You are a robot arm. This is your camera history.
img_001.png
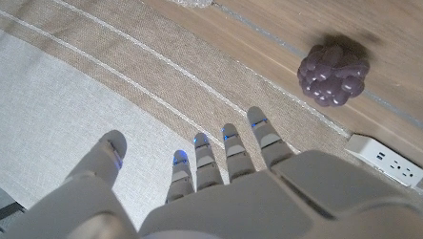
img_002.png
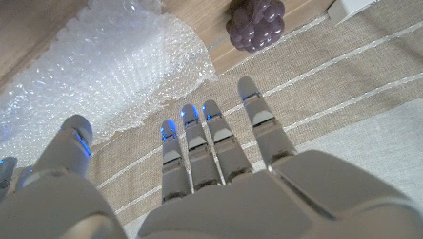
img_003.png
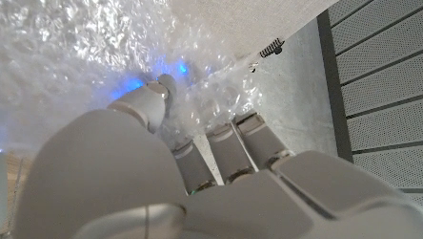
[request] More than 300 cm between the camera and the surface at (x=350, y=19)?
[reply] nope
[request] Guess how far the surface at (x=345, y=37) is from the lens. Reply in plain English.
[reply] The surface at (x=345, y=37) sits 145.5 cm from the camera.
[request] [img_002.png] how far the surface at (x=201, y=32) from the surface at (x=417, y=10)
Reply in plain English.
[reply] The distance separating the surface at (x=201, y=32) and the surface at (x=417, y=10) is roughly 59.0 cm.
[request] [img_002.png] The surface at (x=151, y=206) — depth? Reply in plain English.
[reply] The camera is separated from the surface at (x=151, y=206) by 70.7 cm.
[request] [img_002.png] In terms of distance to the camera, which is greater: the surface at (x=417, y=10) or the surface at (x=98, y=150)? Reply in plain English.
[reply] Of the surface at (x=417, y=10) and the surface at (x=98, y=150), the more distant from the viewpoint is the surface at (x=98, y=150).
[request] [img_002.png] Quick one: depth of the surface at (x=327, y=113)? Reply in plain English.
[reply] The camera sees the surface at (x=327, y=113) at a depth of 62.4 cm.
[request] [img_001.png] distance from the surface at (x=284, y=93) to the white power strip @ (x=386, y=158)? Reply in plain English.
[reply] As the crow flies, the surface at (x=284, y=93) to the white power strip @ (x=386, y=158) is 26.4 cm.
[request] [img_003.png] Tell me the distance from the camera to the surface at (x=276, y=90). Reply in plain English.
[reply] The surface at (x=276, y=90) lies at roughly 126.2 cm from the camera.
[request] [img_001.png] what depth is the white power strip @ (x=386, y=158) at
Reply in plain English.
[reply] Relative to the camera, the white power strip @ (x=386, y=158) sits at a depth of 54.0 cm.
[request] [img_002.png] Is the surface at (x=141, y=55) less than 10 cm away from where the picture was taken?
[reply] nope
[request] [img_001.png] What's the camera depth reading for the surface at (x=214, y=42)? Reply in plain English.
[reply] The range from the camera to the surface at (x=214, y=42) is 58.7 cm.
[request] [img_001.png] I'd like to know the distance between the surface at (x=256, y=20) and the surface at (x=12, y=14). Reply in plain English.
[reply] From the surface at (x=256, y=20) to the surface at (x=12, y=14) it is 85.3 cm.
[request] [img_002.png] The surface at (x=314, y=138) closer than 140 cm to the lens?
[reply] yep
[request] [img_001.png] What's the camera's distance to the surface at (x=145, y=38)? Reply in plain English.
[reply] The depth of the surface at (x=145, y=38) is 65.1 cm.
